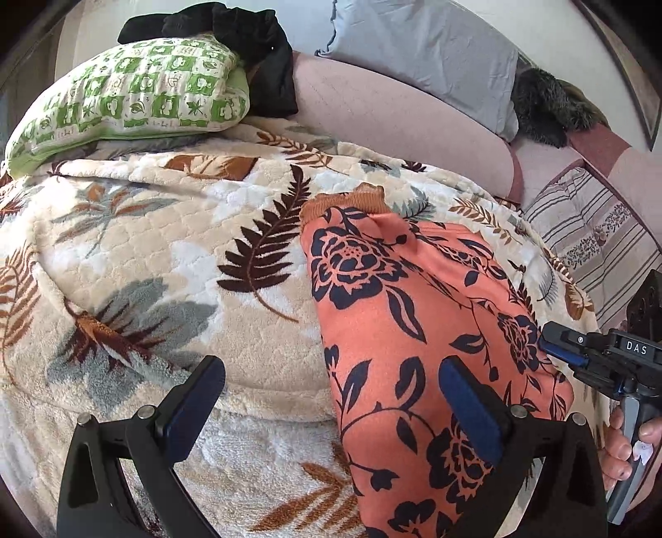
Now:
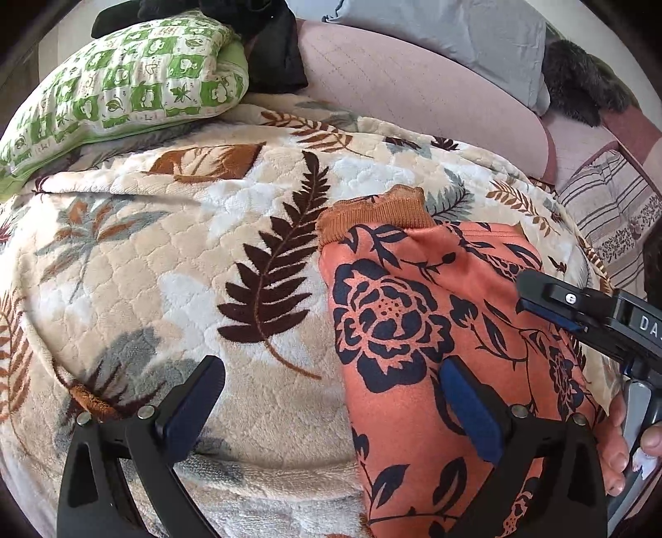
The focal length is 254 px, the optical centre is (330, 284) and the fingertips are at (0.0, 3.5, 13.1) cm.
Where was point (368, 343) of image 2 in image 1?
[337, 275]
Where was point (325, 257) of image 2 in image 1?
[305, 231]
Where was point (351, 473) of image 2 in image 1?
[323, 398]
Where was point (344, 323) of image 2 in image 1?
[319, 268]
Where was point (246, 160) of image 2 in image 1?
[244, 168]
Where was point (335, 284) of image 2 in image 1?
[312, 245]
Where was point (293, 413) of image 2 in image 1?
[274, 346]
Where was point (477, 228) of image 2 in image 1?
[433, 226]
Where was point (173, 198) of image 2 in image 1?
[185, 189]
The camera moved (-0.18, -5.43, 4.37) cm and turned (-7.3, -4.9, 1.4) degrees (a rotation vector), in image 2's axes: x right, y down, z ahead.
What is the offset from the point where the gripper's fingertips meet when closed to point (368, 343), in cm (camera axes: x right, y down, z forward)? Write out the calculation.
Match in image 1: (337, 275)
Lens distortion: small
Without the rotation = (337, 275) rotated by (7.3, 4.9, -1.4) degrees = (358, 242)
Disparity in y = 242 - 343 = -101 px
Pixels from centre = 242 - 284 = -42 px
Depth = (focal length · move down - pixels from centre · move ahead) / disparity = (254 · (-5.43) - (-42) · 4.37) / (-101) = (-1379.22 - (-183.54)) / (-101) = -1195.68 / (-101) = 11.8 cm
Right of the camera = (x - centre x) · depth / focal length = (368 - 330) · 11.8 / 254 = 1.8 cm
Down from the camera = (y - centre y) · depth / focal length = (343 - 284) · 11.8 / 254 = 2.7 cm
From the fingertips = (right, down, depth) - fingertips = (1.8, 2.7, 11.8) - (0.0, 3.5, 13.1) = (1.8, -0.8, -1.3) cm
Between the fingers? yes
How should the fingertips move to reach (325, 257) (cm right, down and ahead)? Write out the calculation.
Match in image 1: (305, 231)
Lens distortion: small
Without the rotation = (305, 231) rotated by (7.3, 4.9, -1.4) degrees = (325, 197)
Disparity in y = 197 - 257 = -60 px
Pixels from centre = 197 - 284 = -87 px
Depth = (focal length · move down - pixels from centre · move ahead) / disparity = (254 · (-5.43) - (-87) · 4.37) / (-60) = (-1379.22 - (-380.19)) / (-60) = -999.03 / (-60) = 16.7 cm
Right of the camera = (x - centre x) · depth / focal length = (325 - 330) · 16.7 / 254 = -0.3 cm
Down from the camera = (y - centre y) · depth / focal length = (257 - 284) · 16.7 / 254 = -1.8 cm
From the fingertips = (right, down, depth) - fingertips = (-0.3, -1.8, 16.7) - (0.0, 3.5, 13.1) = (-0.3, -5.3, 3.6) cm
Between the fingers? no
